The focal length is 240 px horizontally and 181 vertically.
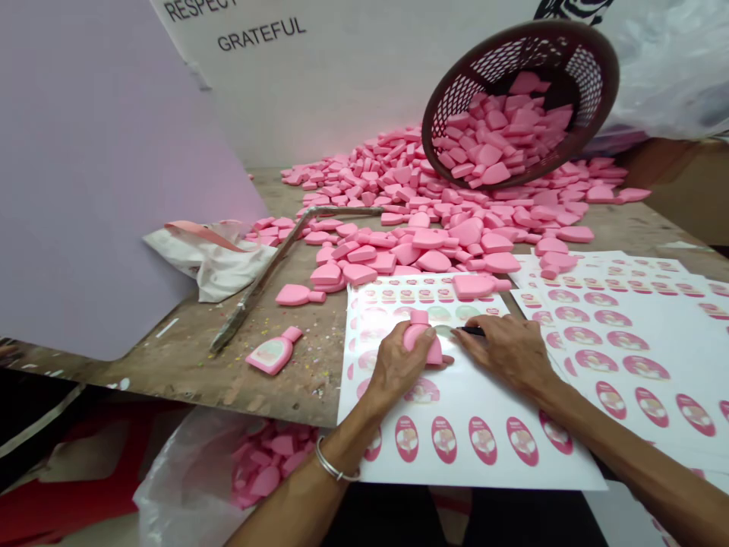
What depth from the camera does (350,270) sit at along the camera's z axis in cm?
45.1

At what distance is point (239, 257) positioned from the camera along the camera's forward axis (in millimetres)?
548

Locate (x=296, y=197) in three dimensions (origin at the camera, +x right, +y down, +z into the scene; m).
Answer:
(-0.256, -0.381, 0.888)

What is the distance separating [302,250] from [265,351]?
1.130 ft

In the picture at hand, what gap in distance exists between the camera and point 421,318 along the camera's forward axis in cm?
33.1

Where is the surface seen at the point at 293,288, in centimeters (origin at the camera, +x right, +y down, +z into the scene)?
(-14.1, 3.8, 47.0)

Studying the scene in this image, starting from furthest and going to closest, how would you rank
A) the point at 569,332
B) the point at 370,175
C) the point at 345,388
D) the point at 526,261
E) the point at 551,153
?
the point at 370,175 > the point at 551,153 > the point at 526,261 > the point at 569,332 > the point at 345,388

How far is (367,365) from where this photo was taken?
0.333m

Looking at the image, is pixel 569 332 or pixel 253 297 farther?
pixel 253 297

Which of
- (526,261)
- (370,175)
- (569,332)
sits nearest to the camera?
(569,332)

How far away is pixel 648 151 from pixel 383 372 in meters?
0.976

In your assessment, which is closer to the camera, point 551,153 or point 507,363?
point 507,363

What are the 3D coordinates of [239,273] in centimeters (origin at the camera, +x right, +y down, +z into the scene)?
(-27.4, -0.1, 52.0)

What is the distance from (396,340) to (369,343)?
7.3 cm

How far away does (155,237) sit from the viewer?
0.409 m

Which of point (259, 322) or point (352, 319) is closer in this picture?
point (352, 319)

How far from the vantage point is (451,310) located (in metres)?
0.392

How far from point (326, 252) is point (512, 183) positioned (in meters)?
0.510

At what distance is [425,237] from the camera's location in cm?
48.0

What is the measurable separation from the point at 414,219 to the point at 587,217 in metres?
0.437

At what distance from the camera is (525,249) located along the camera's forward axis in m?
0.530

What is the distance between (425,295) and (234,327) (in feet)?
1.151

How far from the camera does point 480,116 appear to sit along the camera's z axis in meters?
0.619
